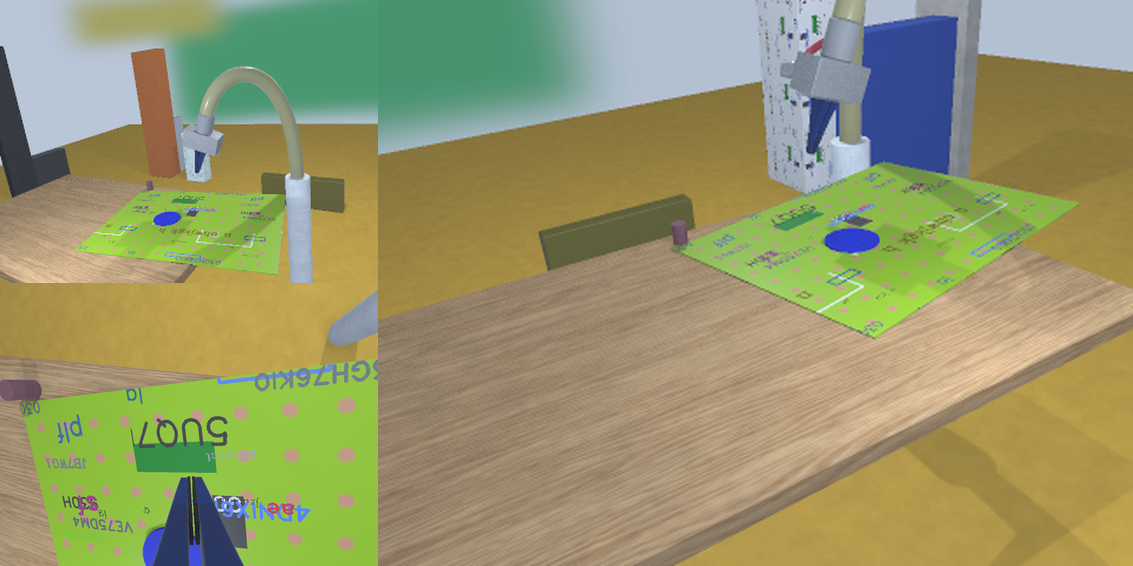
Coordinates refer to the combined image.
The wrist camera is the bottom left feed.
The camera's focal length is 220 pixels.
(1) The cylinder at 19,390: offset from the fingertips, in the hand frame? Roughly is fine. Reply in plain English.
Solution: To get to the cylinder at 19,390: 20 cm to the left, 4 cm up and 15 cm forward.
